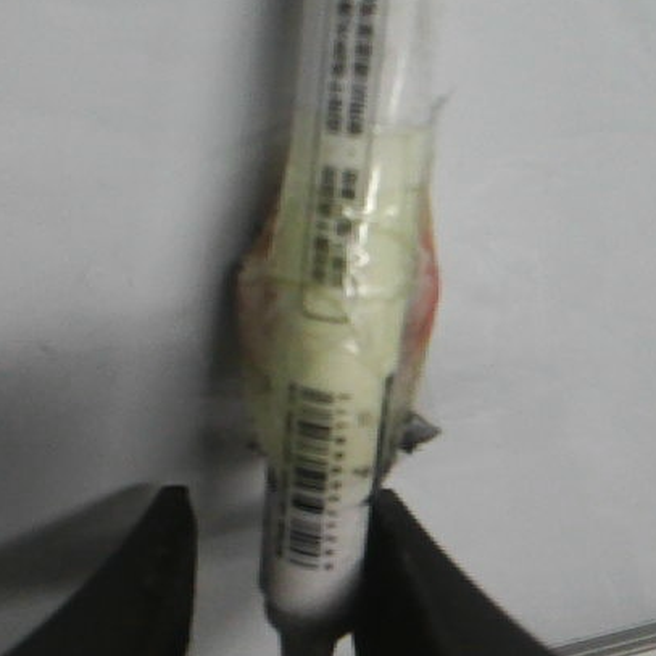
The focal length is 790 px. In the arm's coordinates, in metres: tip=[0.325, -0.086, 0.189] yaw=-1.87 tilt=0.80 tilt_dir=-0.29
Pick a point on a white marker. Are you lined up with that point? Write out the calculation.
White marker: pixel (339, 278)
Going straight down, the gripper lands at: (275, 545)
Error right in the image: about 0.006 m
Error up in the image: about 0.022 m
Image right, in the arm's axes = (cos(yaw), sin(yaw)) = (cos(-1.87), sin(-1.87)) = (-0.295, -0.956)
Image up, in the arm's axes = (-sin(yaw), cos(yaw)) = (0.956, -0.295)
Move = error right * image right + error up * image up = 0.006 * (-0.295, -0.956) + 0.022 * (0.956, -0.295) = (0.019, -0.012) m
Target = tip + move = (0.325, -0.086) + (0.019, -0.012) = (0.344, -0.098) m
Distance to move = sqrt(0.019^2 + (-0.012)^2) = 0.022 m
Lined up (within 0.02 m)? 0.022 >= 0.02, so no
